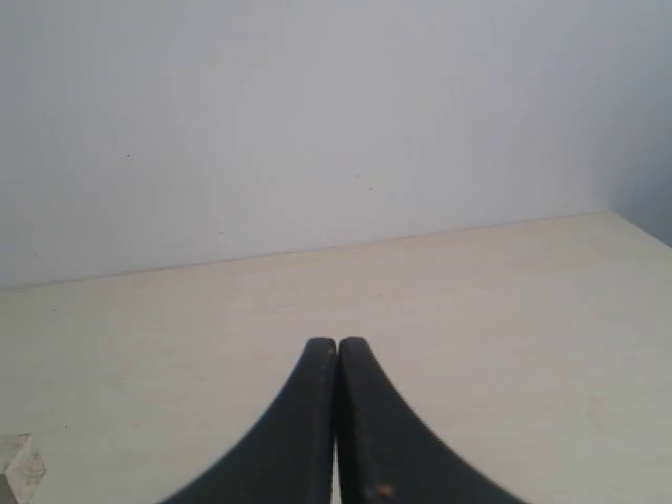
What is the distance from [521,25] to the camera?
1.919ft

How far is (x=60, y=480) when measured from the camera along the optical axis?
15.29 inches

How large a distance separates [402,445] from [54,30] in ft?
2.11

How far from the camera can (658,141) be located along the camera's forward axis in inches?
25.78

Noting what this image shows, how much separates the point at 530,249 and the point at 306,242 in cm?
28.9

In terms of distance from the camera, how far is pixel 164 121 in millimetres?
622

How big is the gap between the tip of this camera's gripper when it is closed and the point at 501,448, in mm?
307

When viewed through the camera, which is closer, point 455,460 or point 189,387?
point 455,460

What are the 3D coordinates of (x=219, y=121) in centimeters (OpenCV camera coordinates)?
(-13.8, -13.4, 62.4)

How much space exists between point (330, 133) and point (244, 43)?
0.14 metres

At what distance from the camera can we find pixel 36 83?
0.60 meters

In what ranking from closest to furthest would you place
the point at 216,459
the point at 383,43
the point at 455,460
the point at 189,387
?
the point at 455,460 → the point at 216,459 → the point at 189,387 → the point at 383,43

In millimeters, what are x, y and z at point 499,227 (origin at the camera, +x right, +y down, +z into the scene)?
(226, -7, 712)

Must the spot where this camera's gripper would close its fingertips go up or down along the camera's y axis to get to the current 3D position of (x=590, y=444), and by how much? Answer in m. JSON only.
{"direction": "down", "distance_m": 0.119}

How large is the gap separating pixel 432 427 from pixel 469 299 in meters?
0.19

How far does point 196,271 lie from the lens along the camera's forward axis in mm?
687

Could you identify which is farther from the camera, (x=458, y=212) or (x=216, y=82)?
(x=458, y=212)

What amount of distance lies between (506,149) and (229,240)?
1.244 ft

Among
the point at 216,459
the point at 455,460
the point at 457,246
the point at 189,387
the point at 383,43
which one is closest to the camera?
the point at 455,460

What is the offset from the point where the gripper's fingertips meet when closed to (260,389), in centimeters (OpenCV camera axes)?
(-6.5, 10.7, 34.0)

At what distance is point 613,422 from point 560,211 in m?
0.37

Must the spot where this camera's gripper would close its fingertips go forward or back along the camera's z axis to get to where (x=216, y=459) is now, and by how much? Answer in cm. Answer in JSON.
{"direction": "forward", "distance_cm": 27.4}

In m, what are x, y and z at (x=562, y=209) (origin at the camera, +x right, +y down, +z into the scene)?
(0.304, -0.031, 0.697)

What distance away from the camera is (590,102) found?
62.7 cm

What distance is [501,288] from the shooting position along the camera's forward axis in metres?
0.57

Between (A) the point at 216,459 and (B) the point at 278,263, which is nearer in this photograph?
(A) the point at 216,459

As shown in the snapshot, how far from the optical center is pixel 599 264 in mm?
598
